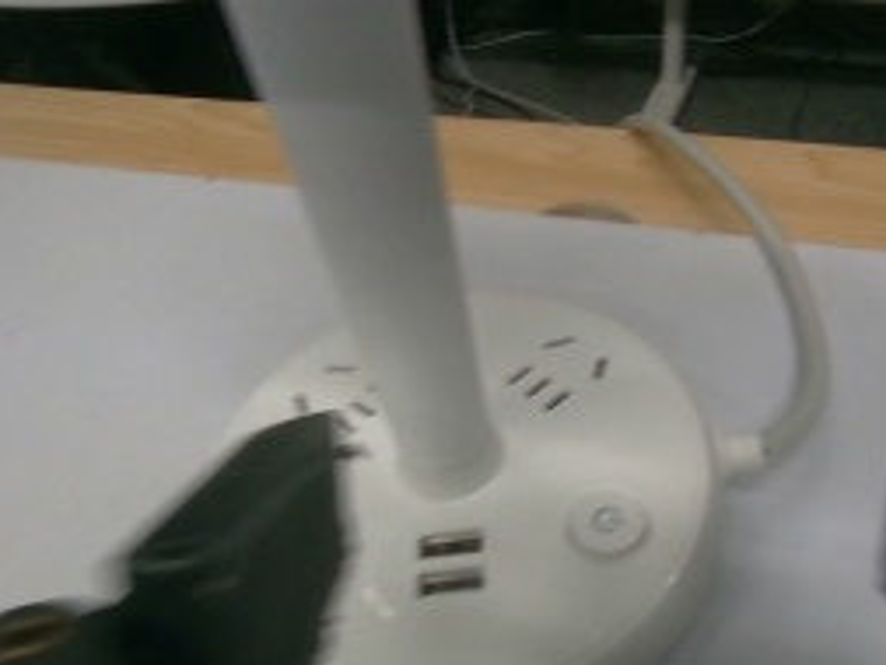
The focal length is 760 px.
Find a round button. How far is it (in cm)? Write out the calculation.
Location: (607, 516)
Edge pixels: (569, 523), (646, 523)
Size in the image = 646 - 569 = 77 px
True size: about 1.6 cm
Depth = focal length * true size / size in the image = 760 * 1.6 / 77 = 15.8 cm
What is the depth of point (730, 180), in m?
0.28
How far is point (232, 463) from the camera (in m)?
0.08
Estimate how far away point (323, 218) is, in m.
0.12
